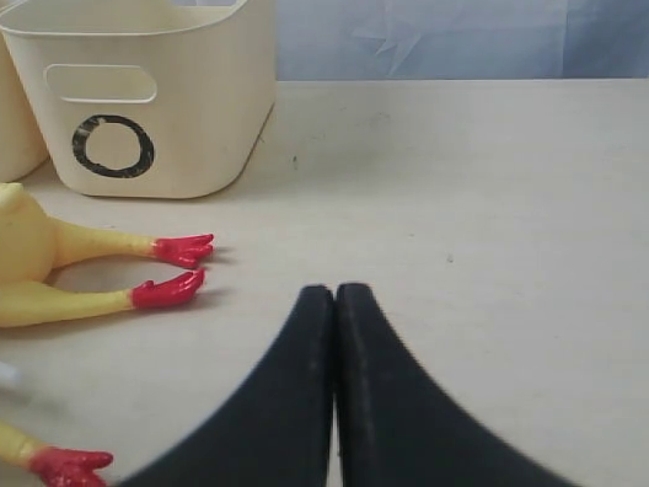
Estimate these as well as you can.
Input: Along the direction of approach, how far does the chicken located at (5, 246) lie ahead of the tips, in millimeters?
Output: 225 mm
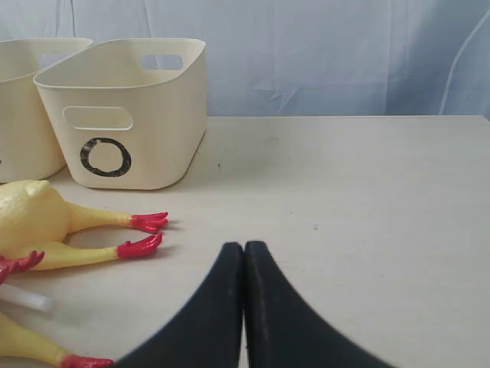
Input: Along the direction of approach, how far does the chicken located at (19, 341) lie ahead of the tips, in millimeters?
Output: 122 mm
